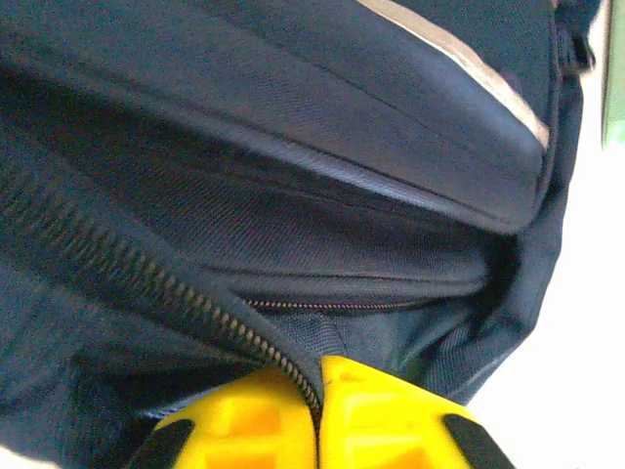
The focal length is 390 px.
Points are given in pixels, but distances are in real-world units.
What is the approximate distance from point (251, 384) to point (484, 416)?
1.147 feet

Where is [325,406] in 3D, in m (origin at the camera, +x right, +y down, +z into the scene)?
(0.002, 0.030, 0.067)

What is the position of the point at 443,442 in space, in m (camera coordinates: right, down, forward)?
(0.019, 0.031, 0.057)

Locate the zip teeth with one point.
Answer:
(147, 282)

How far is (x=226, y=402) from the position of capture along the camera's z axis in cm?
6.9

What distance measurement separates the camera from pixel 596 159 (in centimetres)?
40.6

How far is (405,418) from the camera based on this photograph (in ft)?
0.221

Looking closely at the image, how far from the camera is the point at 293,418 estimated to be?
2.51 inches

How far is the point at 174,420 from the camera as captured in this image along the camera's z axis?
0.064 metres

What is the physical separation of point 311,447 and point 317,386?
0.051 feet

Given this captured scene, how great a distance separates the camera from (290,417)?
6.4 cm

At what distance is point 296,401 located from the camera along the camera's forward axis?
6.9 cm

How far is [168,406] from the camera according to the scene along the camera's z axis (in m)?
0.088

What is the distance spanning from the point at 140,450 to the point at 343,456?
3.0cm
